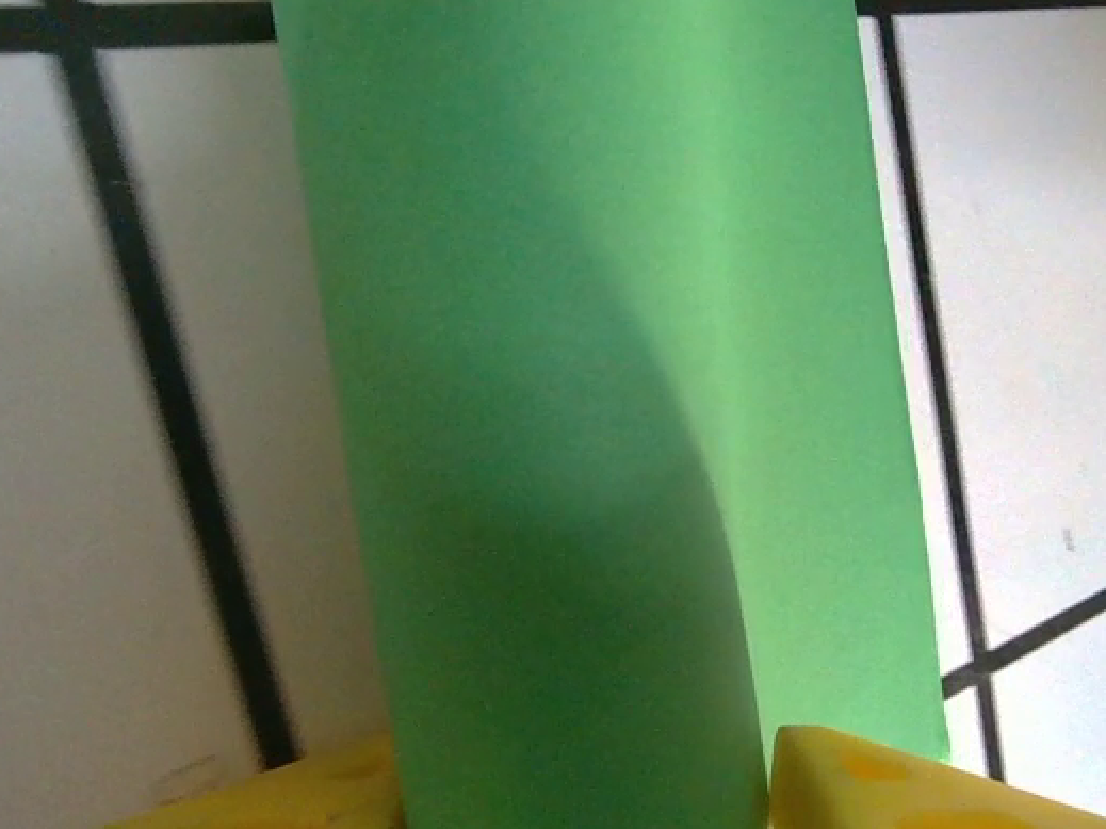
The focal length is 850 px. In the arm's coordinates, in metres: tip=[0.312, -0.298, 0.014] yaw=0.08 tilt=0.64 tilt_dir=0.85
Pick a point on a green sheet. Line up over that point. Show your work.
Green sheet: at (591, 188)
Going straight down, the gripper lands at: (607, 765)
Gap right in the picture ~ -0.018 m
Gap up in the picture ~ 0.054 m
Picture right, in the arm's axes = (cos(yaw), sin(yaw)) = (cos(0.08), sin(0.08)) = (0.997, 0.080)
Picture up, in the arm's axes = (-sin(yaw), cos(yaw)) = (-0.080, 0.997)
Move = gap right * picture right + gap up * picture up = -0.018 * (0.997, 0.080) + 0.054 * (-0.080, 0.997) = (-0.022, 0.052) m
Goal = tip + move = (0.312, -0.298) + (-0.022, 0.052) = (0.290, -0.246) m
Length of the move = sqrt((-0.022)**2 + 0.052**2) = 0.056 m
Lined up before the move (within 0.02 m)? 0.056 >= 0.02, so no
